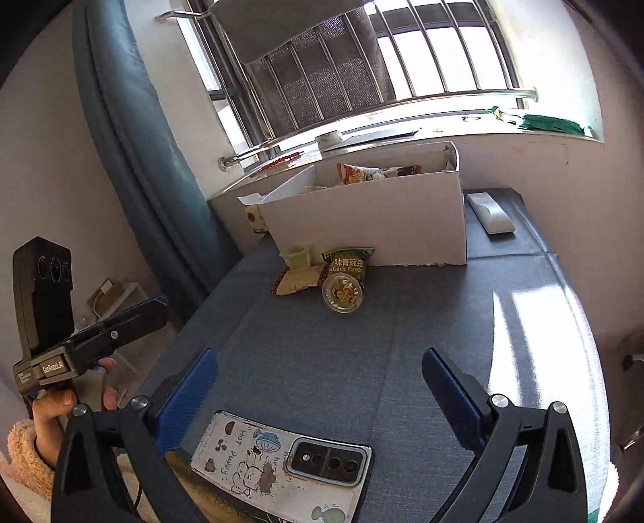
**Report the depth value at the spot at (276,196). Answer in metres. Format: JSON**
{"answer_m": 0.400}

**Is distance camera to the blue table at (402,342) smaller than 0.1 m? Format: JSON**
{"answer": false}

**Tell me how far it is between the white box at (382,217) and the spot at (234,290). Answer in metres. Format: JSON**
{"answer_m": 0.282}

